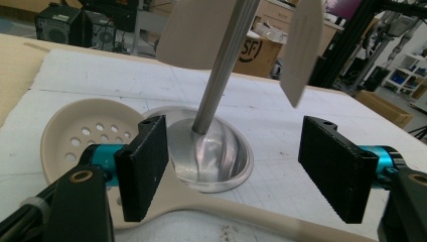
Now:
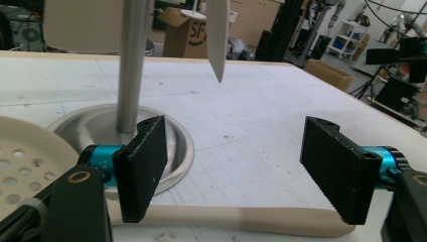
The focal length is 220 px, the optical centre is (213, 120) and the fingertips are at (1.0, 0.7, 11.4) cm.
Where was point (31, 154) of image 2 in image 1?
[125, 130]
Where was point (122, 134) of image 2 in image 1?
[196, 134]
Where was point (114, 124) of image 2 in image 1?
[188, 124]
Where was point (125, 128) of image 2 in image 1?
[200, 129]
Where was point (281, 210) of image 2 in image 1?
[336, 231]
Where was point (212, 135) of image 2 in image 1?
[269, 150]
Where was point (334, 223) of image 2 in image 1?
out of view
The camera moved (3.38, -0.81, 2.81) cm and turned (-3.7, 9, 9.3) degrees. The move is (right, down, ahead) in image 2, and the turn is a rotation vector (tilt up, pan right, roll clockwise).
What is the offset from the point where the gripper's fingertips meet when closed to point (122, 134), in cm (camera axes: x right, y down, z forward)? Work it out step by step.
In image 1: (196, 134)
Lens distortion: small
Corrected for the turn = (196, 134) rotated by (3.7, -9, -9.3) degrees = (162, 125)
Parallax in x = 162 - 122 = 40 px
Pixels from centre = 162 - 213 = -51 px
Depth = (focal length · move right - pixels from centre · move ahead) / parallax = (220 · 3.38 - (-51) · 2.81) / 40 = (743.6 - (-143.31)) / 40 = 886.91 / 40 = 22.2 cm
Right of the camera = (x - centre x) · depth / focal length = (122 - 213) · 22.2 / 220 = -9.2 cm
Down from the camera = (y - centre y) · depth / focal length = (134 - 120) · 22.2 / 220 = 1.4 cm
From the fingertips = (right, down, depth) - fingertips = (-9.2, 1.4, 22.2) - (1.0, 0.7, 11.4) = (-10.2, 0.7, 10.8) cm
Between the fingers? no
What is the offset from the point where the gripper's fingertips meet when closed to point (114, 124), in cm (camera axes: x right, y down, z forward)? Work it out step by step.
In image 1: (188, 124)
Lens distortion: small
Corrected for the turn = (188, 124) rotated by (3.7, -9, -9.3) degrees = (152, 117)
Parallax in x = 152 - 114 = 38 px
Pixels from centre = 152 - 213 = -61 px
Depth = (focal length · move right - pixels from centre · move ahead) / parallax = (220 · 3.38 - (-61) · 2.81) / 38 = (743.6 - (-171.41)) / 38 = 915.01 / 38 = 24.1 cm
Right of the camera ≈ -11.0 cm
Down from the camera ≈ 0.4 cm
From the fingertips = (right, down, depth) - fingertips = (-11.0, 0.4, 24.1) - (1.0, 0.7, 11.4) = (-12.0, -0.3, 12.7) cm
Between the fingers? no
